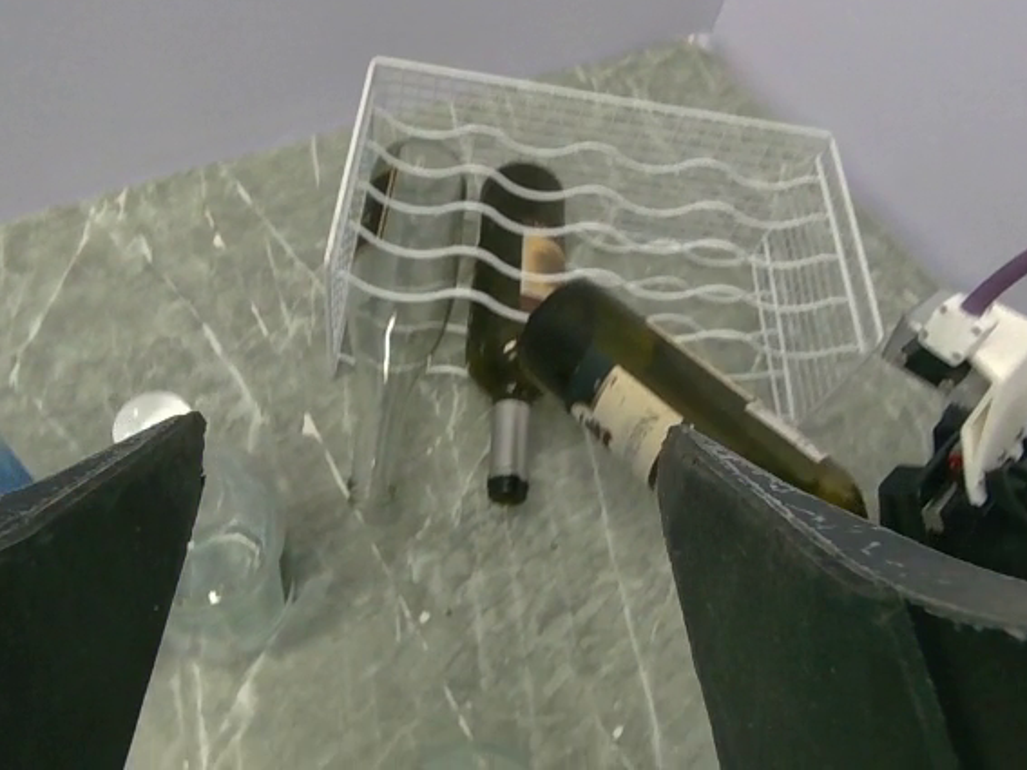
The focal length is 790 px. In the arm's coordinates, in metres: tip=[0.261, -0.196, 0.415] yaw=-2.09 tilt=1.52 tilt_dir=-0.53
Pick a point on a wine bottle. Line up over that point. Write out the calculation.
Wine bottle: pixel (631, 385)
Spot straight below the gripper: (351, 758)
Gap right in the picture ≈ 0.127 m
Gap up in the picture ≈ 0.156 m
Picture right, in the arm's axes = (cos(yaw), sin(yaw)) = (cos(-2.09), sin(-2.09)) = (-0.496, -0.868)
Picture up, in the arm's axes = (-sin(yaw), cos(yaw)) = (0.868, -0.496)
Move = gap right * picture right + gap up * picture up = 0.127 * (-0.496, -0.868) + 0.156 * (0.868, -0.496) = (0.072, -0.188) m
Goal = tip + move = (0.261, -0.196) + (0.072, -0.188) = (0.333, -0.384) m
Length of the move = sqrt(0.072^2 + (-0.188)^2) = 0.201 m
Lined up before the move (within 0.02 m)? 0.201 >= 0.02, so no
